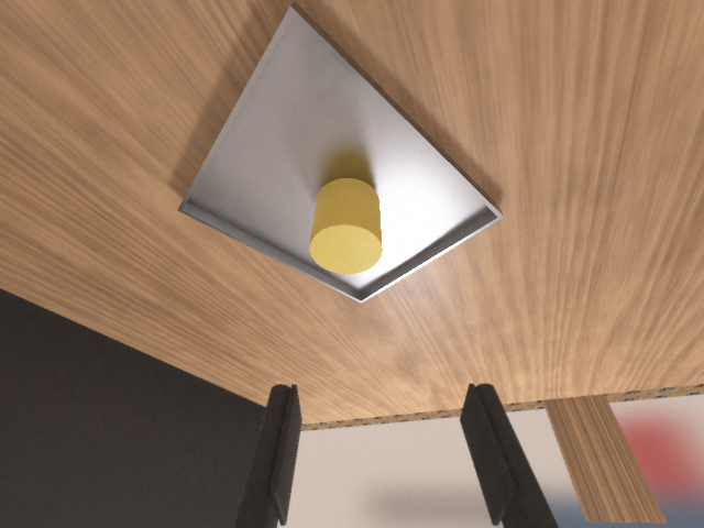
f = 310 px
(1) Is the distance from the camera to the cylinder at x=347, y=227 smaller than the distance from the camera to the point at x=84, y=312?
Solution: yes
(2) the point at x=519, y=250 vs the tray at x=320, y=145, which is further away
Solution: the point at x=519, y=250
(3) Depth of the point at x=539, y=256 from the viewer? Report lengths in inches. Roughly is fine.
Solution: 12 in
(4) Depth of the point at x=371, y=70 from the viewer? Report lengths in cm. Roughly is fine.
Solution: 18 cm
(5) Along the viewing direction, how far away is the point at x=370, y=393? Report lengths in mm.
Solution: 627 mm
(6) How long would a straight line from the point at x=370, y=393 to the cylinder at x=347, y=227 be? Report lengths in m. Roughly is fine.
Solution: 0.51 m
